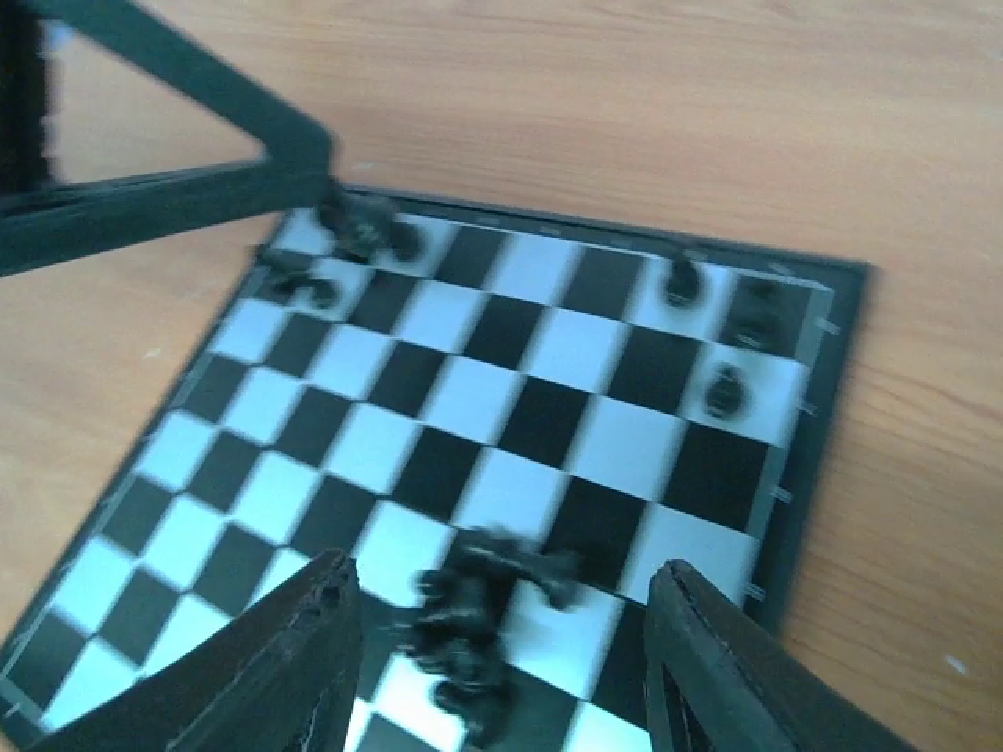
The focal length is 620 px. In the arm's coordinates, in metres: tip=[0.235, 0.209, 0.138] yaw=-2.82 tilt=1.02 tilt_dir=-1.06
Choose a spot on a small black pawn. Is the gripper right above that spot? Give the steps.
Small black pawn: pixel (726, 395)
Going straight down, the gripper lands at: (615, 646)
Gap right in the picture ≈ 0.045 m
Gap up in the picture ≈ 0.078 m
Picture right, in the arm's axes = (cos(yaw), sin(yaw)) = (cos(-2.82), sin(-2.82)) = (-0.949, -0.316)
Picture up, in the arm's axes = (-sin(yaw), cos(yaw)) = (0.316, -0.949)
Move = gap right * picture right + gap up * picture up = 0.045 * (-0.949, -0.316) + 0.078 * (0.316, -0.949) = (-0.018, -0.088) m
Goal = tip + move = (0.235, 0.209) + (-0.018, -0.088) = (0.217, 0.121) m
Length of the move = sqrt((-0.018)^2 + (-0.088)^2) = 0.090 m
Lined up (within 0.02 m)? 0.090 >= 0.02, so no
